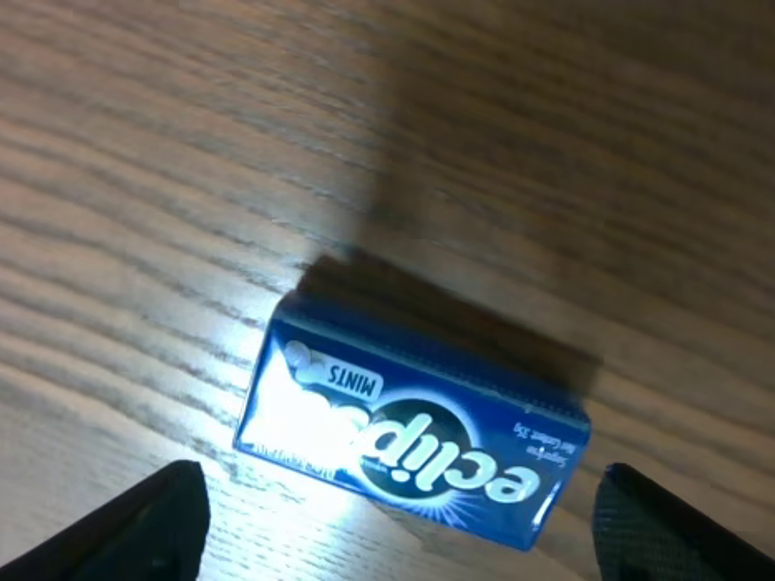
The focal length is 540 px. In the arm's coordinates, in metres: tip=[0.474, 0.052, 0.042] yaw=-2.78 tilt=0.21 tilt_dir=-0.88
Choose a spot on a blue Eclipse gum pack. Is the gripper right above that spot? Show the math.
Blue Eclipse gum pack: pixel (385, 414)
Spot straight below the gripper: (400, 417)
Offset right in the picture ≈ -0.003 m
Offset up in the picture ≈ 0.000 m
Picture right, in the arm's axes = (cos(yaw), sin(yaw)) = (cos(-2.78), sin(-2.78)) = (-0.935, -0.354)
Picture up, in the arm's axes = (-sin(yaw), cos(yaw)) = (0.354, -0.935)
Move = offset right × picture right + offset up × picture up = -0.003 × (-0.935, -0.354) + 0.000 × (0.354, -0.935) = (0.003, 0.001) m
New position = tip + move = (0.474, 0.052) + (0.003, 0.001) = (0.477, 0.053) m
Length of the move = √(0.003² + 0.001²) = 0.003 m
Lined up (within 0.02 m)? 0.003 < 0.02, so yes
